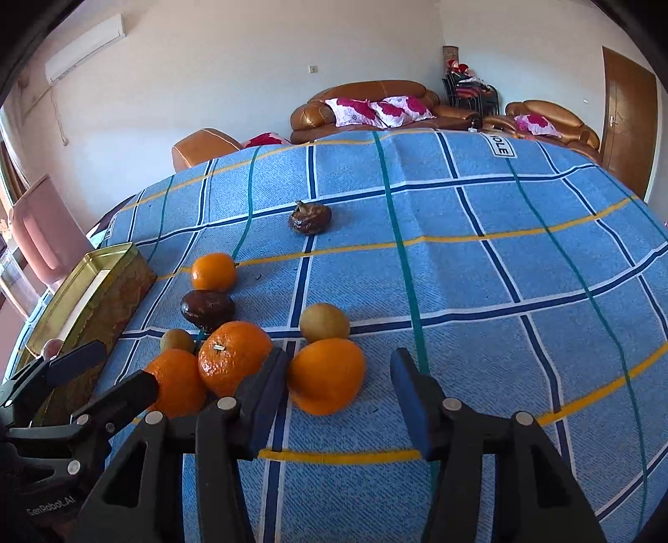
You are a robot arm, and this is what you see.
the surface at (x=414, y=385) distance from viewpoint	84 millimetres
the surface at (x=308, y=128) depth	2057 millimetres
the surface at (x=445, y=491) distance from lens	40 millimetres
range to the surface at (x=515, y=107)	2109 millimetres
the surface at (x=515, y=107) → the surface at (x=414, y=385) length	3896 millimetres
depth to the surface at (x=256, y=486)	96 millimetres
